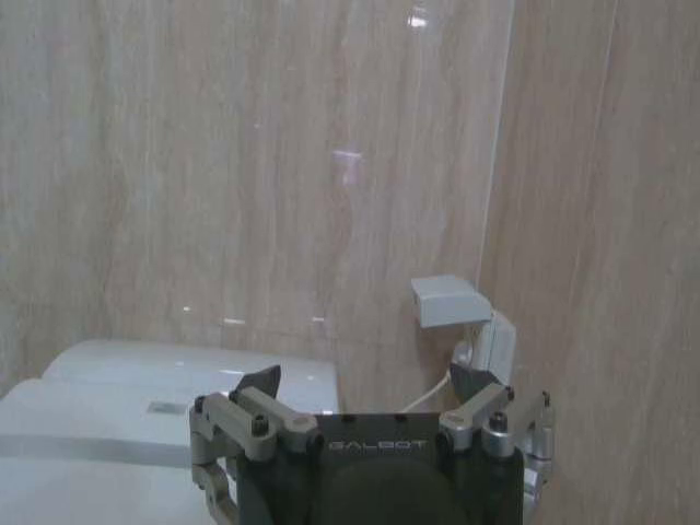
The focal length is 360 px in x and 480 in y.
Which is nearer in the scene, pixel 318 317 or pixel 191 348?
pixel 191 348

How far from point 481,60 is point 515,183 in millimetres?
190

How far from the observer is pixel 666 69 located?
1.147 ft

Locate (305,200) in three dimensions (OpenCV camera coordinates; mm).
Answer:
(-86, -92, 657)

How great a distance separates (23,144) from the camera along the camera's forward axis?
616 mm

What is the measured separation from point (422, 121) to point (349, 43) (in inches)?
6.62

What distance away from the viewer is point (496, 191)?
661mm

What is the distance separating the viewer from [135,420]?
408mm

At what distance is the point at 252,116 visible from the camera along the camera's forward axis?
0.632 metres

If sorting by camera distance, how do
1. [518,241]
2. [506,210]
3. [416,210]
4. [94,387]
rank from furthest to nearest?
1. [416,210]
2. [506,210]
3. [518,241]
4. [94,387]

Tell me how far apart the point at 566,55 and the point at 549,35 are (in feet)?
0.186

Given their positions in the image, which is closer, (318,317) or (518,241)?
(518,241)

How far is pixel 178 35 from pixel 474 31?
523mm

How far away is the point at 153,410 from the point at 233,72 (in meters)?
0.434

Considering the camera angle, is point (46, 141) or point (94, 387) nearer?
point (94, 387)

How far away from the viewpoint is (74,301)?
64.8 centimetres

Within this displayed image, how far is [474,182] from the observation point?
0.675m

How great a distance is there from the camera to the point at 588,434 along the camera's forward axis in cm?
40.4

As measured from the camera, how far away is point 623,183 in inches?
15.20

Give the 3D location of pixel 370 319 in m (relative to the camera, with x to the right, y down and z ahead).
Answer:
(0.035, 0.077, 0.693)

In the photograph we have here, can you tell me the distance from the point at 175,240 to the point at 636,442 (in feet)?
2.282

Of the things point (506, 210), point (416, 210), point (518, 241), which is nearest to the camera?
point (518, 241)

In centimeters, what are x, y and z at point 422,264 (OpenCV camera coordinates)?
(13.6, -0.4, 68.7)
